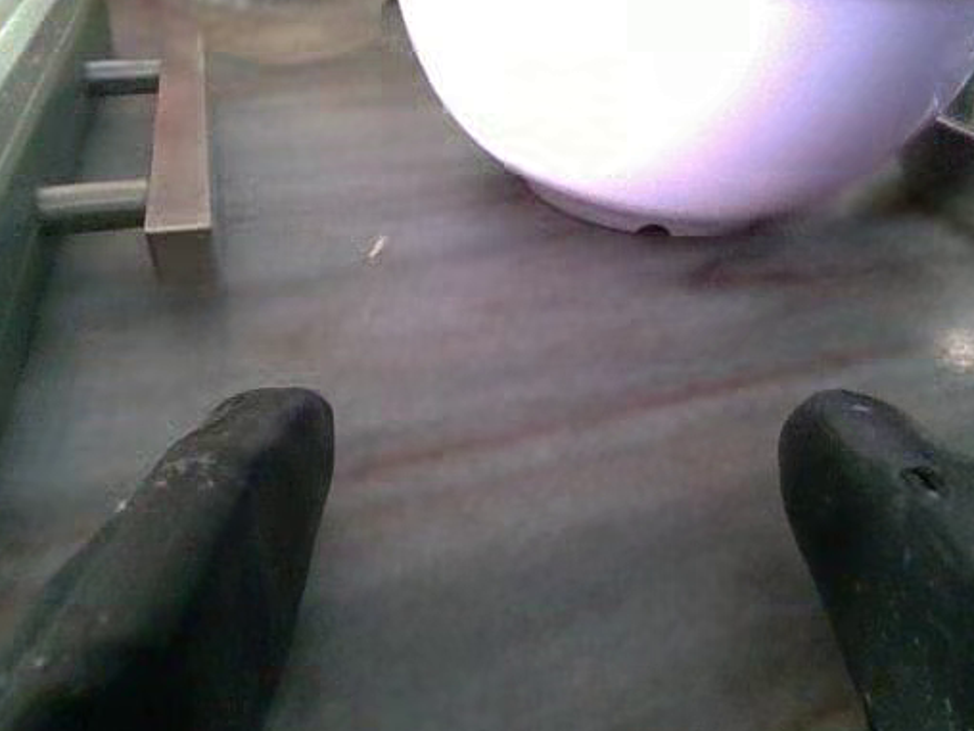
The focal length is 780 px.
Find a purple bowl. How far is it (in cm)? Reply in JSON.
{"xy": [698, 64], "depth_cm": 13.3}
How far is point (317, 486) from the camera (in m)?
0.097
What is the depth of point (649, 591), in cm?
9.6
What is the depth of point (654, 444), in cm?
11.8
